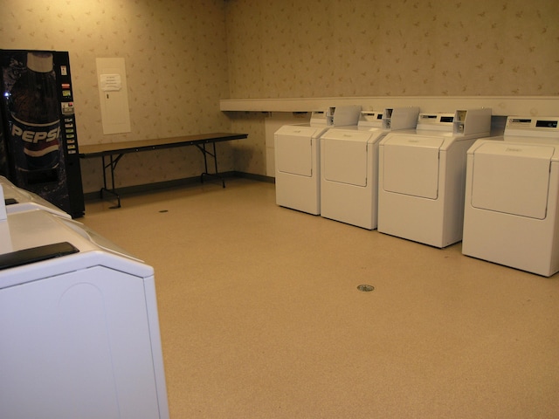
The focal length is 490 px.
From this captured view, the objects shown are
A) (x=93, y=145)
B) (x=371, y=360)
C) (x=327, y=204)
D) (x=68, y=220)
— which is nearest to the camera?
(x=68, y=220)

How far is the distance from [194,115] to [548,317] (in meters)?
5.74

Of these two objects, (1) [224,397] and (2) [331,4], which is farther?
(2) [331,4]

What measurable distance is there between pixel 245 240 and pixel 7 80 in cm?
291

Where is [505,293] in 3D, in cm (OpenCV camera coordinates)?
(153, 57, 333)

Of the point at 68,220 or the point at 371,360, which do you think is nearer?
the point at 68,220

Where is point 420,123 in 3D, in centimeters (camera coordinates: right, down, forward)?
(141, -86, 490)

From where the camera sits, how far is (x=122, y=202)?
6.41 metres

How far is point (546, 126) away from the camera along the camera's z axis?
3938mm

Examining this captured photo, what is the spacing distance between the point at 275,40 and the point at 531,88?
3603 millimetres

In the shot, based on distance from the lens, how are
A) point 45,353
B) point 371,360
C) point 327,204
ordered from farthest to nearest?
point 327,204, point 371,360, point 45,353

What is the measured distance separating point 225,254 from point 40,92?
2705 mm

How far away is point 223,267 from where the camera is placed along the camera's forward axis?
3.97 metres

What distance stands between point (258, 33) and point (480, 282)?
4984 mm

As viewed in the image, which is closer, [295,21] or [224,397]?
[224,397]

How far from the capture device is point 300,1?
6348 mm

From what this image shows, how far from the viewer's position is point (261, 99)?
7.11 meters

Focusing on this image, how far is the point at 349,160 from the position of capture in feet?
16.1

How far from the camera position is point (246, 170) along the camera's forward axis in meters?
7.89

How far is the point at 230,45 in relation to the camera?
7605 millimetres

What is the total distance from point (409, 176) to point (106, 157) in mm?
4275

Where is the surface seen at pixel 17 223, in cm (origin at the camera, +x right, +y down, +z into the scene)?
(-101, 6, 190)

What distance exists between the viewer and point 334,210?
5188 millimetres
